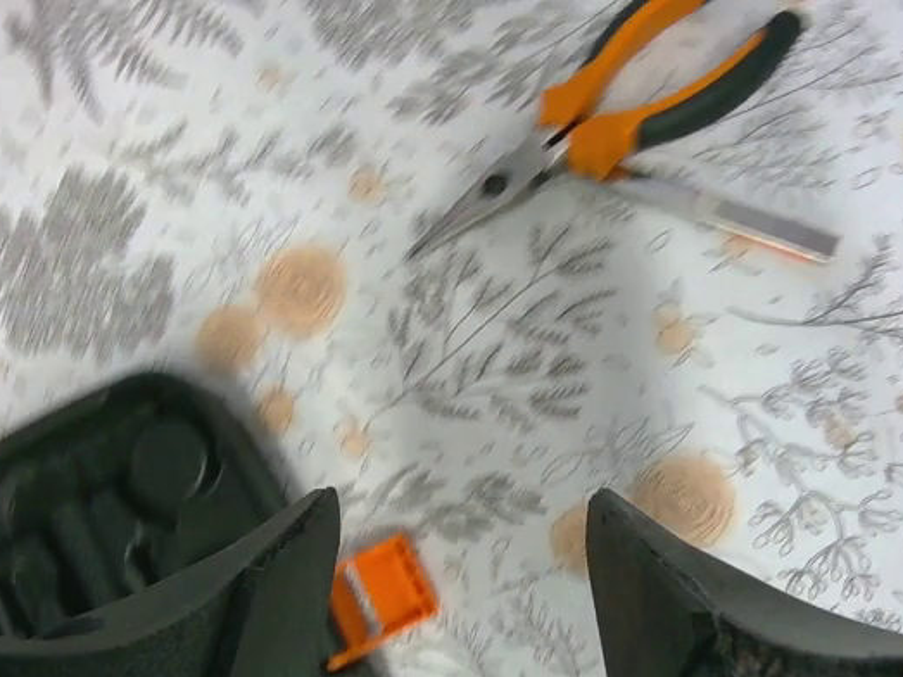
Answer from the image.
**Question:** Suppose two grippers wait at opposite side edges of the image. Which one, right or left, has the shorter reach to the slim metal strip?
a: left
b: right
**Answer:** b

**Question:** After a quarter turn counterclockwise, is the latch above or below the slim metal strip?
a: above
b: below
**Answer:** b

